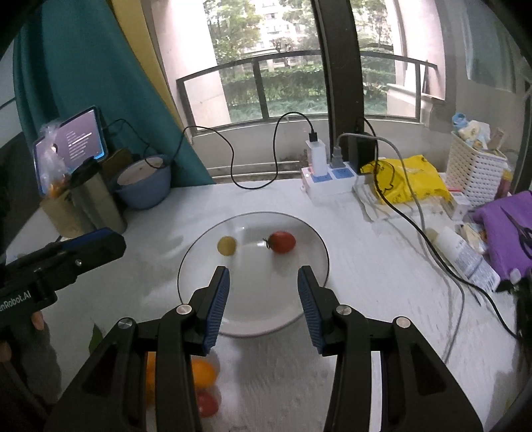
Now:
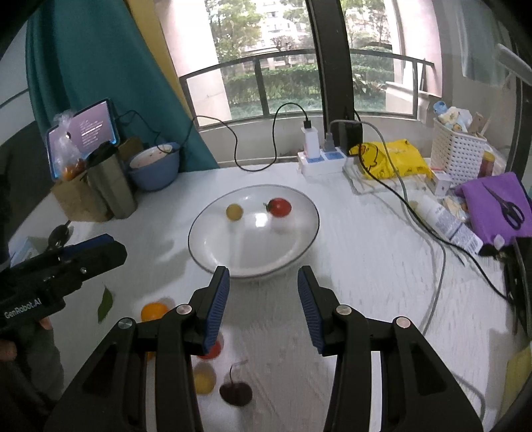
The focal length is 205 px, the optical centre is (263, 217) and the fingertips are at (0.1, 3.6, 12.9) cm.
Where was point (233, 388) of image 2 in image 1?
out of view
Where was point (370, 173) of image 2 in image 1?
[386, 198]
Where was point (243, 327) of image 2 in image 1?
[242, 383]
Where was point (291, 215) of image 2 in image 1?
[295, 251]
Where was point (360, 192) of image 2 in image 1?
[373, 219]
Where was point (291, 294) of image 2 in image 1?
[294, 349]
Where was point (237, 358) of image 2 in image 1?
[236, 416]
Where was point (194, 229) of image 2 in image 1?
[186, 262]
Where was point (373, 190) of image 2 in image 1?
[388, 217]
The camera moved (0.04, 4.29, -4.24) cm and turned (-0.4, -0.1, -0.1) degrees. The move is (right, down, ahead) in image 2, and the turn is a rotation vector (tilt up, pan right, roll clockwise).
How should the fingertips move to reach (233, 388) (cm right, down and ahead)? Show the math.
Same point in image 1: out of view, so can't triangulate
Depth ≈ 12.3 cm
Right of the camera ≈ -2.4 cm
Down from the camera ≈ 14.0 cm
Offset = (right, down, depth) - fingertips = (-2.4, 14.0, 12.3) - (0.1, 3.6, 12.9) = (-2.5, 10.4, -0.6) cm
Between the fingers? no
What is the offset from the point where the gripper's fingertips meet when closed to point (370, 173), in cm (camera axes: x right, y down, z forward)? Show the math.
Same point in image 1: (386, 198)
Lens distortion: too large to triangulate
Depth ≈ 28.8 cm
Right of the camera ≈ 17.1 cm
Down from the camera ≈ -7.0 cm
Offset = (right, down, depth) - fingertips = (17.1, -7.0, 28.8) - (0.1, 3.6, 12.9) = (17.0, -10.6, 15.9) cm
Between the fingers? no
